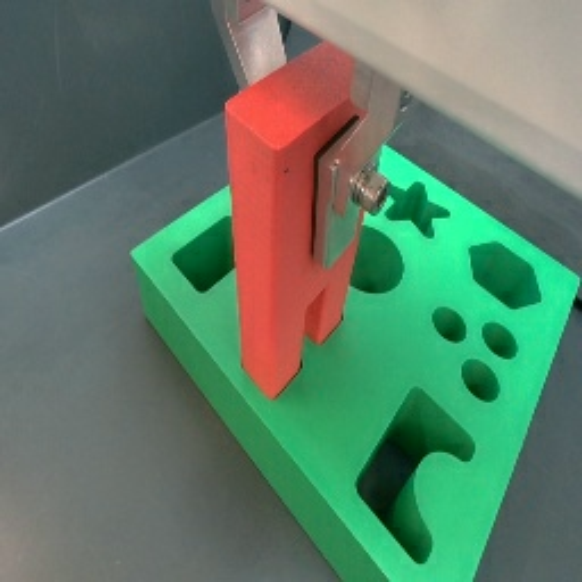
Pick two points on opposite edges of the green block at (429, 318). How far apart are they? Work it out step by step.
Physical size ≈ 24.1 cm
Edges: (248, 454), (528, 244)
Size in the image = √((528 - 248)² + (454 - 244)²) = 350 px
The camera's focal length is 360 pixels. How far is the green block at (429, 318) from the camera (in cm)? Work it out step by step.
Depth = focal length · physical size / size in the image = 360 · 24.1 / 350 = 24.8 cm
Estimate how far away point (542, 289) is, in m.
0.249
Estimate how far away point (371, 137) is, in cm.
11.1
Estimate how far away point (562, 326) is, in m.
0.233
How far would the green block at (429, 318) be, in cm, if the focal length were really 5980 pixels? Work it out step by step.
Depth = focal length · physical size / size in the image = 5980 · 24.1 / 350 = 411.8 cm
